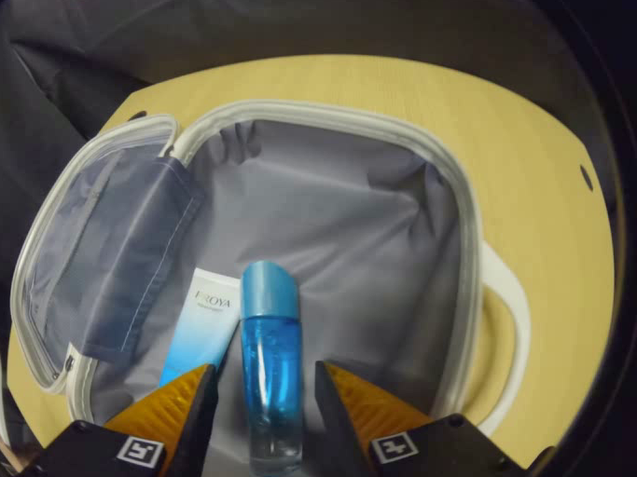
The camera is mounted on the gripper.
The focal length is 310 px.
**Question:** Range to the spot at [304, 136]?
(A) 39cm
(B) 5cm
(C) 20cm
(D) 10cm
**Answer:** C

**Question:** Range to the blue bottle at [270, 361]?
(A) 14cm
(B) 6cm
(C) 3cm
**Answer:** A

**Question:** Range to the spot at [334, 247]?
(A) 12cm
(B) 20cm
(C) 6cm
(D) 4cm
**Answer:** B

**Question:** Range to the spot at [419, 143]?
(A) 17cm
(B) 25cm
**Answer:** A

